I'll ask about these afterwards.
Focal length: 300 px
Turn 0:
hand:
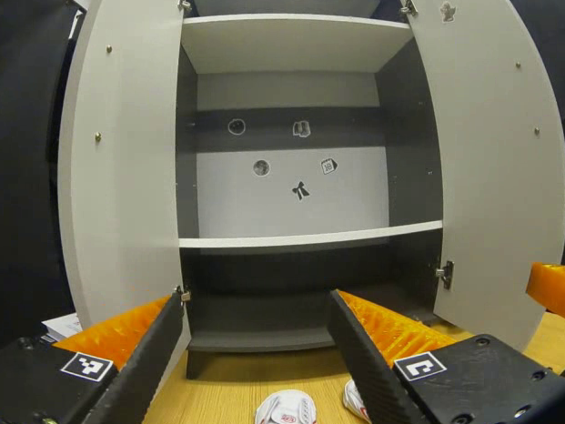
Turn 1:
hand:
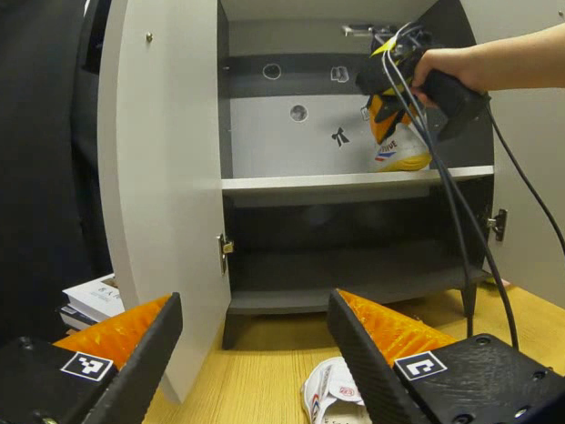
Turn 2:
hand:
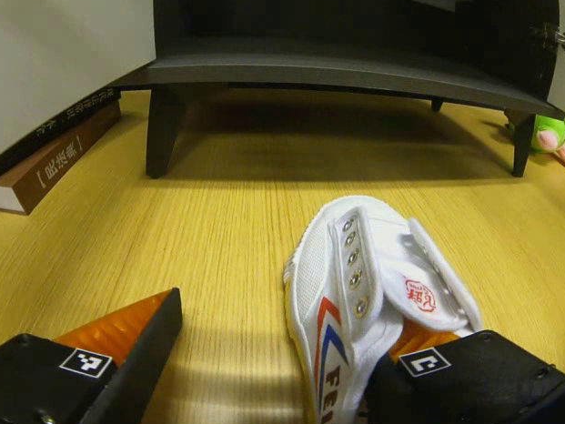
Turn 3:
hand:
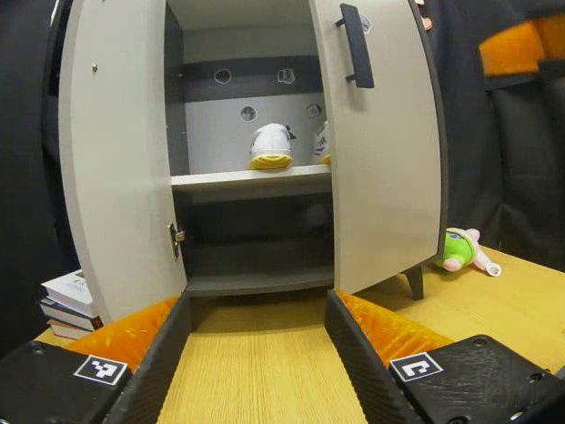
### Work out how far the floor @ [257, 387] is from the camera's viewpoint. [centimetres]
34.9cm.

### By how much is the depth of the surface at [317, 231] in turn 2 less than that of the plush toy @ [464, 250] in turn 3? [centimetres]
38.7cm.

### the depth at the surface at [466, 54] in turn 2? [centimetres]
34.5cm.

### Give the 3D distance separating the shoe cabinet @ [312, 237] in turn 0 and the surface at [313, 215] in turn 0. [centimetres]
28.1cm.

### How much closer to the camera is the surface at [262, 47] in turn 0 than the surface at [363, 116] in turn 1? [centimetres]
10.1cm.

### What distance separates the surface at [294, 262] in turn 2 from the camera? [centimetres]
16.8cm.

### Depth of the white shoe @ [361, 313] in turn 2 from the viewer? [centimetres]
10.7cm.

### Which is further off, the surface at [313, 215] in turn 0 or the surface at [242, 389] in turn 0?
The surface at [313, 215] in turn 0.

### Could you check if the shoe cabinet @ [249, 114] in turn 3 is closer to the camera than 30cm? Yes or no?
No.

